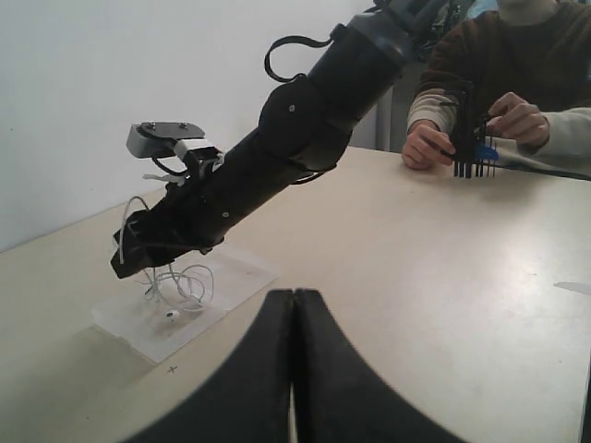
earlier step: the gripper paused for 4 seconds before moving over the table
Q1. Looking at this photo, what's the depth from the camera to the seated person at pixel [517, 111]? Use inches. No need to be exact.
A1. 29 in

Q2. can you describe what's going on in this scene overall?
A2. a black robotic arm or hand-like device reaches down over a pale table, near a flat white piece with some thin, light-colored loops of cord or wire on it. in the background, someone in a brown top with light sleeves has their hands around a dark object with prongs. a dark pointed shape also pokes up from the bottom edge of the photo.

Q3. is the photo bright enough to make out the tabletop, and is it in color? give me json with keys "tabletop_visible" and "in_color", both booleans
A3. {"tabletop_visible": true, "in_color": true}

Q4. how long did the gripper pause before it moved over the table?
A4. 4 seconds

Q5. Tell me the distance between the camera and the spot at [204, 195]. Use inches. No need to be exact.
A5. 16 in

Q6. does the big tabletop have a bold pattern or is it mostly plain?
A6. mostly plain

